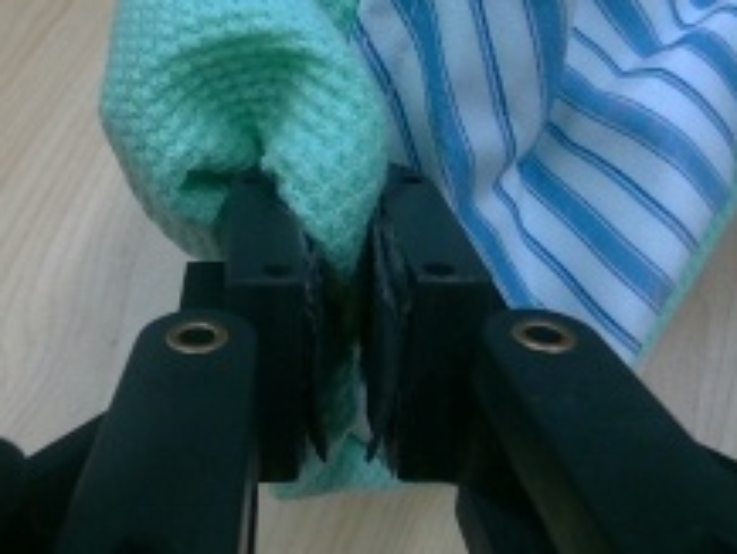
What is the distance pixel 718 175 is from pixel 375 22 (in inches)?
2.39

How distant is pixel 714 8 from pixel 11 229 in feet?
0.59

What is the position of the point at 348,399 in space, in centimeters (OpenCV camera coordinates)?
(-0.3, 1.6, 10.1)

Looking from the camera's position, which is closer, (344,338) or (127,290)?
(344,338)

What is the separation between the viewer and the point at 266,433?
83mm

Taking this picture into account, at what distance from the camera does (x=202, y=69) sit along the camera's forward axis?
92 millimetres

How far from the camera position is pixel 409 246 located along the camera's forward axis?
0.09m

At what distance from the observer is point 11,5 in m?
0.24

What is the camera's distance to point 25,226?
20.2cm

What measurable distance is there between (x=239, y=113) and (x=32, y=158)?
0.14m

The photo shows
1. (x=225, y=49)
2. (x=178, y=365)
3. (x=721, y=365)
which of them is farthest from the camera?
(x=721, y=365)

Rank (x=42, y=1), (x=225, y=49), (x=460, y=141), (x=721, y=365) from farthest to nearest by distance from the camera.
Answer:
(x=42, y=1) → (x=721, y=365) → (x=460, y=141) → (x=225, y=49)

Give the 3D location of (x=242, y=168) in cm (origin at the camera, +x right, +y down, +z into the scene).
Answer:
(-1.7, -1.5, 9.9)

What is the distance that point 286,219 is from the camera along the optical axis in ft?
0.29

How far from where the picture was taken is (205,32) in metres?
0.09

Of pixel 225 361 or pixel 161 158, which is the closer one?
pixel 225 361

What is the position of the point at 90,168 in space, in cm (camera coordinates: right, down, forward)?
(-8.3, -3.2, 21.0)

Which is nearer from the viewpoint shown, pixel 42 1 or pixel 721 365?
pixel 721 365

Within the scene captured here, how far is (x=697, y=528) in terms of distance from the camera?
0.06 meters

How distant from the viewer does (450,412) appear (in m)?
0.08

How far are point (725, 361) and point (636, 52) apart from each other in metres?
0.09

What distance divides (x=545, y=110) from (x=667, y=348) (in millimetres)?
92

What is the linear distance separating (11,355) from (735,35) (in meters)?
0.17
